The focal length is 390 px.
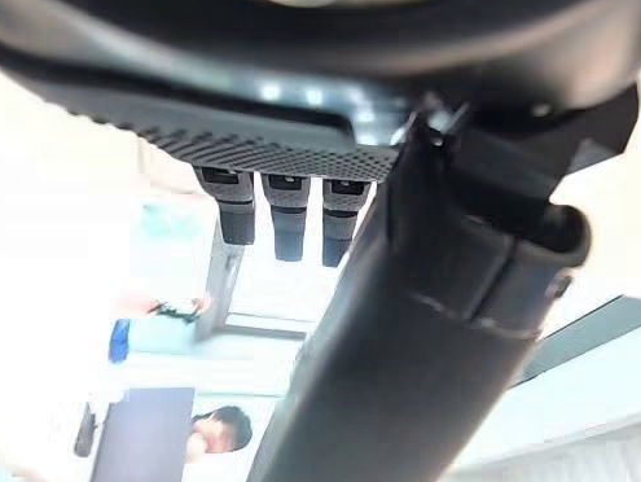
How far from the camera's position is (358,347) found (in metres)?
0.063

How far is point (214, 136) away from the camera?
74 mm

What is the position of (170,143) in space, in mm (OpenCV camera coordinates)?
(-29, -19, 81)

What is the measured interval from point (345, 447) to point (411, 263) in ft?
0.114

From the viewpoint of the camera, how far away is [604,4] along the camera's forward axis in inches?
1.80

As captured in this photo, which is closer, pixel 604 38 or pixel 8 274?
pixel 604 38

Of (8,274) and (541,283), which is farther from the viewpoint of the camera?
(8,274)

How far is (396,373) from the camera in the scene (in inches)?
2.44

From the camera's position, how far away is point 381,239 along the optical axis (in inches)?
2.48

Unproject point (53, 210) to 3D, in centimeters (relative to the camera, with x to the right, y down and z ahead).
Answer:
(-17.5, -1.9, 27.9)

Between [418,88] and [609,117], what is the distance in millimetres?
30

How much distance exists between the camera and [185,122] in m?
0.068

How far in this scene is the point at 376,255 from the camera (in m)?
0.063

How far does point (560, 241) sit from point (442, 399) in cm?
3.2

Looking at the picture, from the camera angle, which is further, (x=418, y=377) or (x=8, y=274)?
(x=8, y=274)

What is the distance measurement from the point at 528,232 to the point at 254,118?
4.6cm

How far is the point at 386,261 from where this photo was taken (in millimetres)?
61

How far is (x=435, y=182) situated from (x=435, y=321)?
0.022 meters

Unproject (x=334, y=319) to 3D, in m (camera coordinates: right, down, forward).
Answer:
(0.003, 0.014, 0.068)

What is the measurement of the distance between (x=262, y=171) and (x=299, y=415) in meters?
0.054

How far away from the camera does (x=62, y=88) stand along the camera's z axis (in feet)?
0.194
